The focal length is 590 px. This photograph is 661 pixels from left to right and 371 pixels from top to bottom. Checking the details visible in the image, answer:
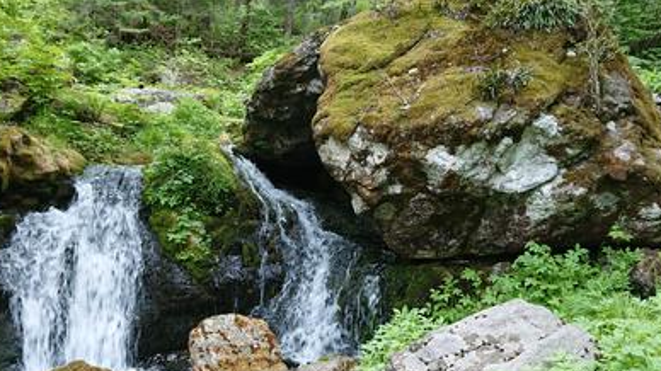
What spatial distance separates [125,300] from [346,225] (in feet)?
12.1

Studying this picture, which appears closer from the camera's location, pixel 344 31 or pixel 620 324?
pixel 620 324

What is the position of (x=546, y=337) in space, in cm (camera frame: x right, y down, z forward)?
(127, 91, 365)

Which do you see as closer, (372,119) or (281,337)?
(372,119)

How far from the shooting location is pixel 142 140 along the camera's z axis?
1139cm

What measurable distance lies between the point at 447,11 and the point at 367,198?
112 inches

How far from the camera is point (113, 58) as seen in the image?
54.9ft

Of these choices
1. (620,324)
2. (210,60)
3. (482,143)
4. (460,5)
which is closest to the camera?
(620,324)

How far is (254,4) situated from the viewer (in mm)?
22522

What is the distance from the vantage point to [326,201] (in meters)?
10.4

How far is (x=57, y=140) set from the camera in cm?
1000

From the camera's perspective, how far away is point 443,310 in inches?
270

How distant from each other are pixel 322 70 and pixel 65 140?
5140mm

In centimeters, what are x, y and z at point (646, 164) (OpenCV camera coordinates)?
(343, -22, 690)

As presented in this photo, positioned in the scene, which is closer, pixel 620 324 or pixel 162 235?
pixel 620 324

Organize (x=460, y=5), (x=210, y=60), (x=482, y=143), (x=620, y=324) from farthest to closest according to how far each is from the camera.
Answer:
(x=210, y=60), (x=460, y=5), (x=482, y=143), (x=620, y=324)

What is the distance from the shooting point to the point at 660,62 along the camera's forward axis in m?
11.5

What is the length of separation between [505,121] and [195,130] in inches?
284

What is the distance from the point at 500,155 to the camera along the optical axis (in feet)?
22.5

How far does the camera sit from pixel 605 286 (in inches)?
241

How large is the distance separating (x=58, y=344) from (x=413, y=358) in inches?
228

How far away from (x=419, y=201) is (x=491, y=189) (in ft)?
2.61

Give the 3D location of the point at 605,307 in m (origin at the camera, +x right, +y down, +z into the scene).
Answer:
(2.26, 1.01, 5.13)
